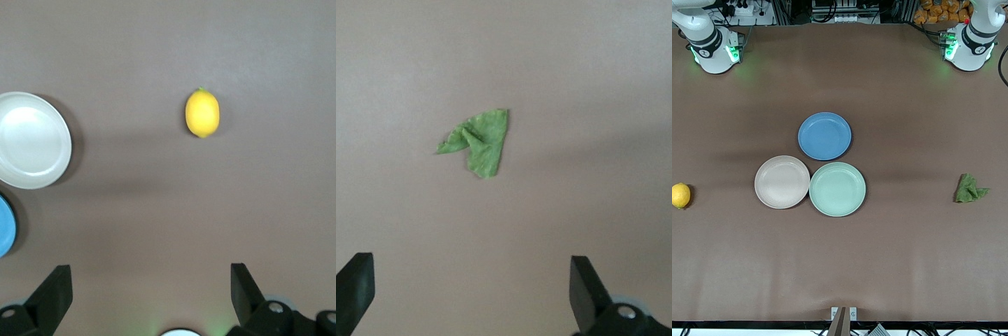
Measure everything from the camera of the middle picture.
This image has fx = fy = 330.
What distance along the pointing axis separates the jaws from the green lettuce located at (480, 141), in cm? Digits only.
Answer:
38.2
